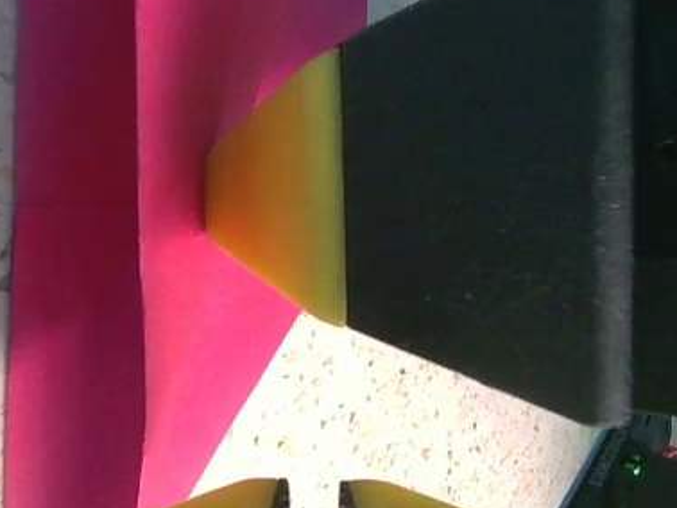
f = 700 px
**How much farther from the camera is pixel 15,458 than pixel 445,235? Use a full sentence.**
Seen from the camera, pixel 15,458 lies further off than pixel 445,235 by about 3.0 centimeters.

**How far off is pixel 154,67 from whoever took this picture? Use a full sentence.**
In camera coordinates, pixel 154,67 has a depth of 10.9 centimeters.

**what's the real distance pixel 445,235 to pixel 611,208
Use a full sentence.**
The estimated distance from pixel 611,208 to pixel 445,235 is 1.9 centimeters.

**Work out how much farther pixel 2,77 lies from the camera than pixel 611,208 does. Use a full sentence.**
The front-to-back separation from pixel 611,208 back to pixel 2,77 is 3.3 centimeters.

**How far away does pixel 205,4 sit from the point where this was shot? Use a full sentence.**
From where the picture was taken, pixel 205,4 is about 12.0 centimeters away.

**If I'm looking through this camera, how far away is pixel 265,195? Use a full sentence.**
Seen from the camera, pixel 265,195 lies at a depth of 10.1 centimeters.

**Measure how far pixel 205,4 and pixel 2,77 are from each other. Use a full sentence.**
Going straight from pixel 205,4 to pixel 2,77 covers 3.6 centimeters.

